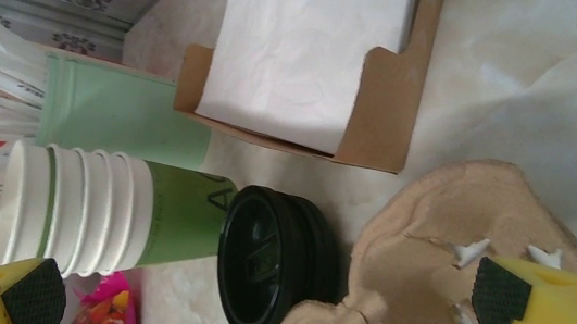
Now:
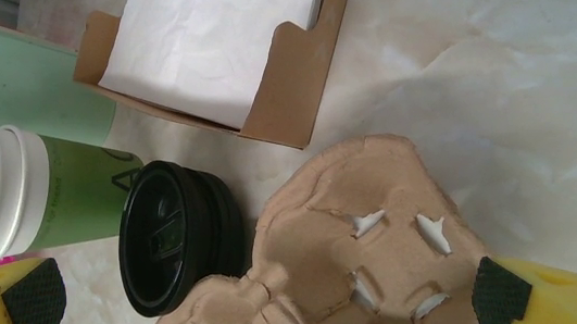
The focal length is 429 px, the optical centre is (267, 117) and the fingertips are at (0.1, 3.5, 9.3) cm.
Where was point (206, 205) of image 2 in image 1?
[300, 230]
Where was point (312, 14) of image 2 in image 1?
[402, 37]
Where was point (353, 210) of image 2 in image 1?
[455, 238]
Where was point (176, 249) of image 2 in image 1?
[272, 272]
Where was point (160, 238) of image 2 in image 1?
[256, 261]
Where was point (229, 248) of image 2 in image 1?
[324, 274]
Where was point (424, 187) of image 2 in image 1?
[535, 216]
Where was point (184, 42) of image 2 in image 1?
[274, 70]
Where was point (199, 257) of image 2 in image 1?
[294, 281]
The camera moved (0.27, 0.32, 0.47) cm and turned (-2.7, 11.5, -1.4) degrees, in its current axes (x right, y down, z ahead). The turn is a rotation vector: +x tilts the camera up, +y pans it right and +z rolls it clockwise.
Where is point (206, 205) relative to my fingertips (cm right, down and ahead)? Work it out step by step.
In image 1: (300, 230)
Lens distortion: small
Corrected for the turn = (300, 230) rotated by (2.7, -11.5, 1.4) degrees = (211, 209)
Disparity in x = 211 - 206 = 5 px, too small to triangulate
Depth ≈ 25.1 cm
Right of the camera = (x - centre x) × depth / focal length = (206 - 267) × 25.1 / 429 = -3.6 cm
Down from the camera = (y - centre y) × depth / focal length = (205 - 117) × 25.1 / 429 = 5.1 cm
Offset = (right, down, depth) - fingertips = (-3.6, 5.1, 25.1) - (0.1, 3.5, 9.3) = (-3.7, 1.6, 15.8) cm
Between the fingers? no
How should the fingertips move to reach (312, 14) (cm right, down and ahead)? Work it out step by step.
In image 1: (402, 37)
Lens distortion: small
Corrected for the turn = (402, 37) rotated by (2.7, -11.5, 1.4) degrees = (315, 22)
Disparity in y = 22 - 14 = 8 px, too small to triangulate
Depth ≈ 23.0 cm
Right of the camera = (x - centre x) × depth / focal length = (312 - 267) × 23.0 / 429 = 2.4 cm
Down from the camera = (y - centre y) × depth / focal length = (14 - 117) × 23.0 / 429 = -5.5 cm
Offset = (right, down, depth) - fingertips = (2.4, -5.5, 23.0) - (0.1, 3.5, 9.3) = (2.3, -9.0, 13.7) cm
Between the fingers? no
